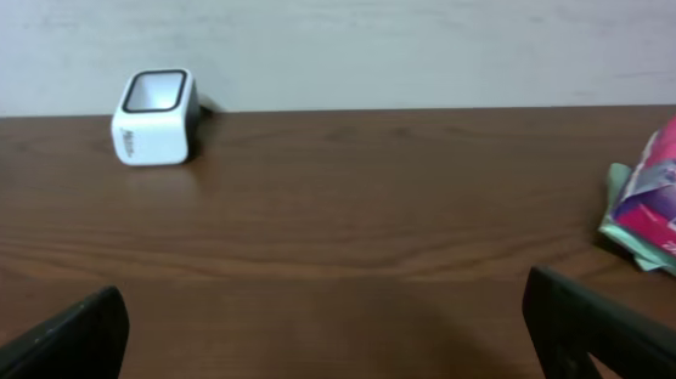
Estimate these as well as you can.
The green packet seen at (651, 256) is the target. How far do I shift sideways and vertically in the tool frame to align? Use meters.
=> 0.259 meters to the right; 0.116 meters down
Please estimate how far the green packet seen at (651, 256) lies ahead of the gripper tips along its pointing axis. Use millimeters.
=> 176 millimeters
